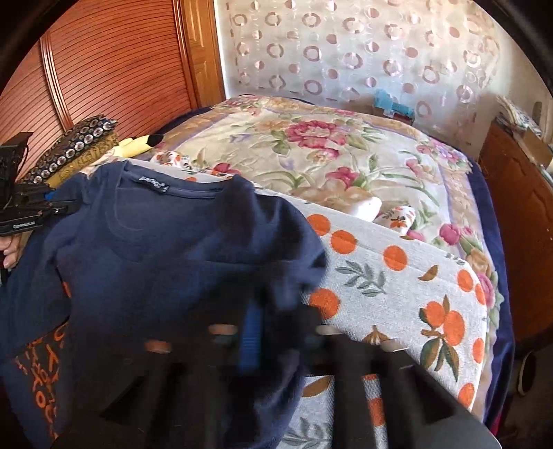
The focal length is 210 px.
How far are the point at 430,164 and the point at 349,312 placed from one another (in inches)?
31.28

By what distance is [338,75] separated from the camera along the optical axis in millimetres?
1245

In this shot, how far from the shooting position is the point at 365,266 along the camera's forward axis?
0.425 ft

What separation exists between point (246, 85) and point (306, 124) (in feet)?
4.187

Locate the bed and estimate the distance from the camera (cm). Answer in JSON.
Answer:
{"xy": [380, 276], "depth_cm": 12.4}

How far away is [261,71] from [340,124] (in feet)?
3.961

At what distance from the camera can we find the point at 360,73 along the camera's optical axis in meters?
1.164

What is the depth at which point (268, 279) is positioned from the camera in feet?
0.340

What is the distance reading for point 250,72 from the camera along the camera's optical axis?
1.468 m

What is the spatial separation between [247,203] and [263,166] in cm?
45.8

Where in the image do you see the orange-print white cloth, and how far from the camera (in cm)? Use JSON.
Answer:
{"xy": [397, 276], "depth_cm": 12.3}

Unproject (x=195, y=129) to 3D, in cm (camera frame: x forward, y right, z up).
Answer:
(70.3, -30.5, 40.3)

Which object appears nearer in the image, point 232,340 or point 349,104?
point 232,340

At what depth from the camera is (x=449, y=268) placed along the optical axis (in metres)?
0.122

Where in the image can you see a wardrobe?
(114,69)

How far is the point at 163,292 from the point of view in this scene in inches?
4.41

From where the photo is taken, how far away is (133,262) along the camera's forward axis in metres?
0.128

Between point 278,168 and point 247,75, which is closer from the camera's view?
point 278,168

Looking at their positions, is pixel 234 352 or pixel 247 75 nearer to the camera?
pixel 234 352

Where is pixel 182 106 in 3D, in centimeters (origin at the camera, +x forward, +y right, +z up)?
(88.4, -47.8, 65.9)
